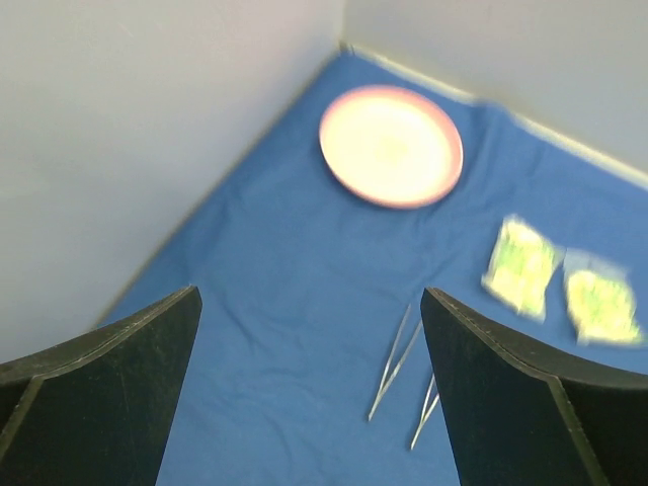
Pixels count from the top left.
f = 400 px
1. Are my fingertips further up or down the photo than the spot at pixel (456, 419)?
Up.
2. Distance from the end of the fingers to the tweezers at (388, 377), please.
12in.
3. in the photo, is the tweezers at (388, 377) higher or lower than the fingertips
Lower.
